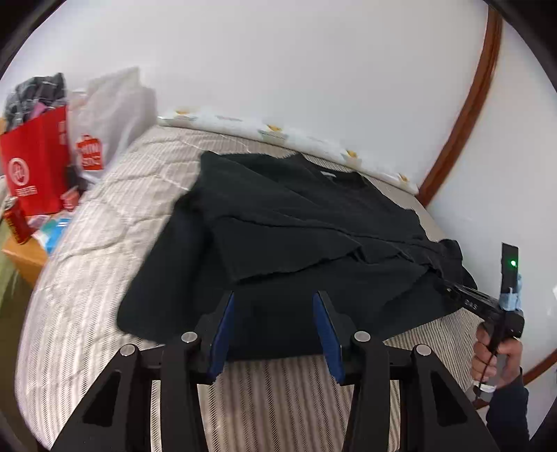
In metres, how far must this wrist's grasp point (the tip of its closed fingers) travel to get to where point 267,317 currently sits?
0.047

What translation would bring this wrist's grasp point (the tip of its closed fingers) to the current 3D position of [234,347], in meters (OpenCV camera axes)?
(-0.031, 0.048, 0.017)

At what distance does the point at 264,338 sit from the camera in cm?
15.8

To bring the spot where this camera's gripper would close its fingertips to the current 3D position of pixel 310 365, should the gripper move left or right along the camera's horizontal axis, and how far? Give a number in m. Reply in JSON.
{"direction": "right", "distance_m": 0.032}

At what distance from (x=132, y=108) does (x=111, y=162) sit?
5.54 inches

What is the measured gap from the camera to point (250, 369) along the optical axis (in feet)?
0.483

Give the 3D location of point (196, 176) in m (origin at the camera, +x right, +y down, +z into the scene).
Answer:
(-0.124, -0.102, 0.312)

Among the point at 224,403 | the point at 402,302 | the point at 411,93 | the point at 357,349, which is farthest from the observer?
the point at 411,93

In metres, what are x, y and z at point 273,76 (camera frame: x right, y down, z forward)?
(-0.001, -0.409, 0.417)

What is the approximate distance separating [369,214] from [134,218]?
0.367 meters

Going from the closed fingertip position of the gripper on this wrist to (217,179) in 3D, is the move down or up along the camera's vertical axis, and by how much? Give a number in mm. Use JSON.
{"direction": "up", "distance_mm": 110}

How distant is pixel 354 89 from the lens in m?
0.453

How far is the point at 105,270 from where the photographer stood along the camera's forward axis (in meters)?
0.159

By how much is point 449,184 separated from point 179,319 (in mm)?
920

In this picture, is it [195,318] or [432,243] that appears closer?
[195,318]

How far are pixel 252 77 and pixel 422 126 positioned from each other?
22.85 inches

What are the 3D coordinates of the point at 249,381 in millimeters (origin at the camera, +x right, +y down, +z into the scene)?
(-20, 111, 140)

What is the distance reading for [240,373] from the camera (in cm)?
14.3

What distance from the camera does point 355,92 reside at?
0.458m

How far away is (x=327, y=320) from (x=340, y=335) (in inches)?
0.50

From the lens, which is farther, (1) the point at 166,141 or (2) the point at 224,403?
(1) the point at 166,141

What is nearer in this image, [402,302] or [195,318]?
[195,318]

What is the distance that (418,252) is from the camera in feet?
0.858

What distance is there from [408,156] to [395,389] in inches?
28.97

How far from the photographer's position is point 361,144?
57.1cm

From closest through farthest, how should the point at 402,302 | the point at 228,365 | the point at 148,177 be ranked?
1. the point at 228,365
2. the point at 402,302
3. the point at 148,177

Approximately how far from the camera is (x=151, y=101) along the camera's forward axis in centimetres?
39.7
